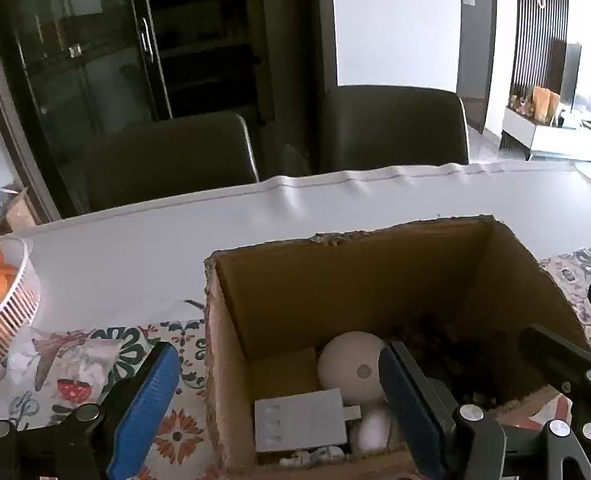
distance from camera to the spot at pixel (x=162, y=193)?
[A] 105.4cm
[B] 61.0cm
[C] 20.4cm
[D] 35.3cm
B
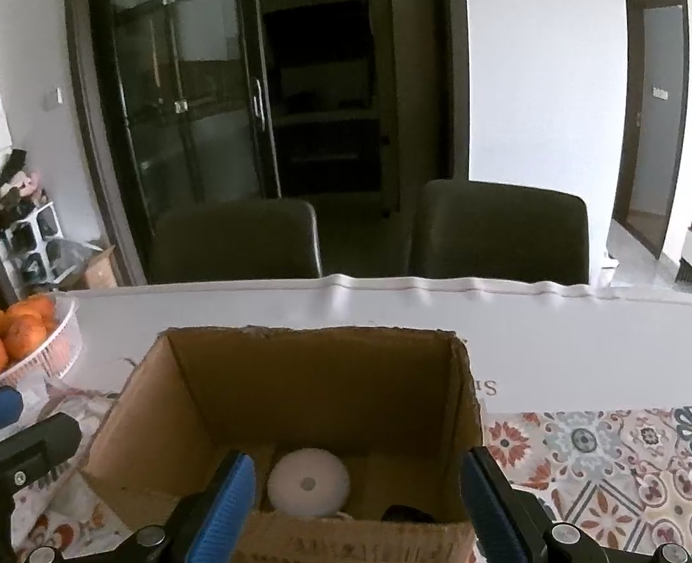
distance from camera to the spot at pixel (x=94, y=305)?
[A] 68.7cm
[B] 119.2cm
A
